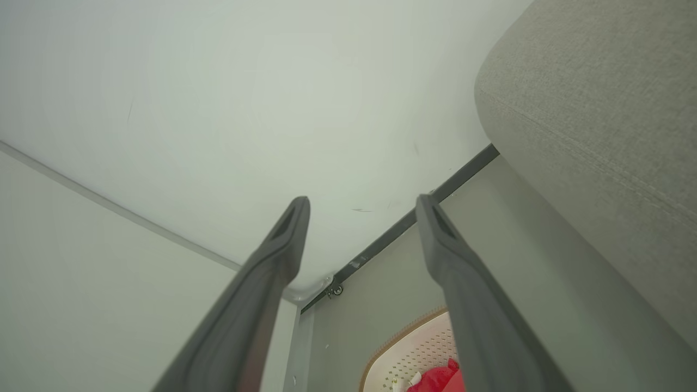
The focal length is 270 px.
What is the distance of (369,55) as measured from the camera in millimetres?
631

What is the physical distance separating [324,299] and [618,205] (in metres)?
1.068

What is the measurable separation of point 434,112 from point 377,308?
1.977 ft

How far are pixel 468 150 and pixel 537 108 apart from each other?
0.527 metres

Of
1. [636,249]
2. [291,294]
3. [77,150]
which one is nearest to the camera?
[636,249]

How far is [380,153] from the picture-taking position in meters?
0.782

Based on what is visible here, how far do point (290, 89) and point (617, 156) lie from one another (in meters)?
0.657

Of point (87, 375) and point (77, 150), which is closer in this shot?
point (87, 375)

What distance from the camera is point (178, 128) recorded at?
740 millimetres

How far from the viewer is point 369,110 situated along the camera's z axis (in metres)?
0.709

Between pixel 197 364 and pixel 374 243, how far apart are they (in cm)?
94.6

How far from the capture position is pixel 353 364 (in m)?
0.814

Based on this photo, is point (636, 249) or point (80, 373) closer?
point (636, 249)

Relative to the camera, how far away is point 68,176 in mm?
838

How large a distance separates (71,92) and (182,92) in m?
0.314

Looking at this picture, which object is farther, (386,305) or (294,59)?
(386,305)

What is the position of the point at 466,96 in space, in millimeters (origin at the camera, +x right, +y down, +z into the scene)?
(294, -307, 688)

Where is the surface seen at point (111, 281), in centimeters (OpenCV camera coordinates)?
(-70.1, 19.1, 76.2)

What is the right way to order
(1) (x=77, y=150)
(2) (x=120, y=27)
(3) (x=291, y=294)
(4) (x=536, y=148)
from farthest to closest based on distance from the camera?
(3) (x=291, y=294), (1) (x=77, y=150), (2) (x=120, y=27), (4) (x=536, y=148)

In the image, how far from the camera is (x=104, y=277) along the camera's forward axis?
2.480 ft

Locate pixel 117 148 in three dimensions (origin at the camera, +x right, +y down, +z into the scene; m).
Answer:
(-0.694, -0.202, 0.778)

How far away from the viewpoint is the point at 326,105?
2.305 ft

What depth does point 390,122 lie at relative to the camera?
28.72 inches
